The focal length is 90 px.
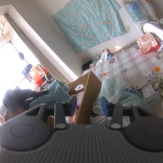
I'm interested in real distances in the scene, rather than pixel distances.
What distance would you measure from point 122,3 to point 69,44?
1550mm

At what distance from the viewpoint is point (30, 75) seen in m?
2.657

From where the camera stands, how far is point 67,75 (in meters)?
2.051

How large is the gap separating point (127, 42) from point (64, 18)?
5.013 ft

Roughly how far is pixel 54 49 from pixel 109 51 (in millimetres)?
1224

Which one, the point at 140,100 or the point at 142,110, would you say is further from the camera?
the point at 140,100

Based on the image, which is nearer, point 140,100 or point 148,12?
point 140,100

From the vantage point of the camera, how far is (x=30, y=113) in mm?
71

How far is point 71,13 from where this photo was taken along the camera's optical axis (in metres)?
1.630

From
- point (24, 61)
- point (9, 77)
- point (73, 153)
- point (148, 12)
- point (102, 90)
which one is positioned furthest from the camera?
point (24, 61)

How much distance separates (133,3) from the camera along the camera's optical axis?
0.999 m

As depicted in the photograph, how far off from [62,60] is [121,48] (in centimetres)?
128.1

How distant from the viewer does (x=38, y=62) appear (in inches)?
70.65

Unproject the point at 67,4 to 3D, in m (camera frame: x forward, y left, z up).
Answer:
(1.503, 0.327, 1.636)

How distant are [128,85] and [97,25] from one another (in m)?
1.821

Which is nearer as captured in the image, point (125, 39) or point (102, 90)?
point (102, 90)

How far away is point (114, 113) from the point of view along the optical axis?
2.78 inches

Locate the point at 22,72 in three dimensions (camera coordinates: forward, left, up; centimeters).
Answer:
(226.4, 167.5, 23.3)

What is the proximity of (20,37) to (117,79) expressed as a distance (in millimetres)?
2085

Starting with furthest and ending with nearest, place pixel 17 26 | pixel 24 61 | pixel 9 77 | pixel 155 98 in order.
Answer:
1. pixel 24 61
2. pixel 9 77
3. pixel 17 26
4. pixel 155 98

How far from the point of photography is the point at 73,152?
0.037 metres

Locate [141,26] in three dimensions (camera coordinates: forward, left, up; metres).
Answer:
(1.239, -1.080, 0.993)

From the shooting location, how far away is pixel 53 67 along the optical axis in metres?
1.982
